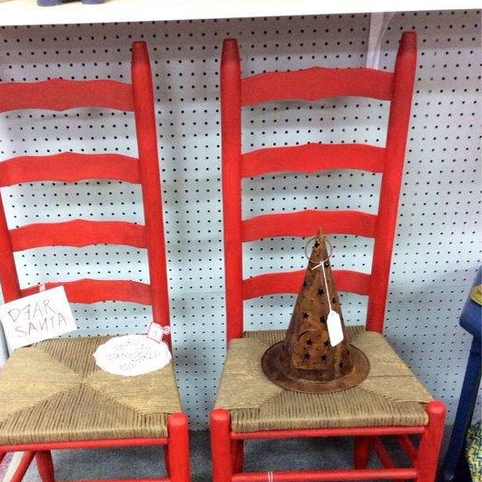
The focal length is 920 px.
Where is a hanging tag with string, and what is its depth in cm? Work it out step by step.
Pixel: (332, 314)
Edges: (326, 240), (337, 345)
Apparent span = sqrt((337 - 326)^2 + (345 - 240)^2) = 106 px
Physical span ≈ 19.5 cm
Distance from the camera = focal length * physical span / apparent span = 920 * 19.5 / 106 = 169.2 cm
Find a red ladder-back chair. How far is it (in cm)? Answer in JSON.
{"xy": [71, 351], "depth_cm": 188.9}
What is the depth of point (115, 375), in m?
1.802
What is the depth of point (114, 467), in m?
2.175
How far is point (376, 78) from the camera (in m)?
1.724
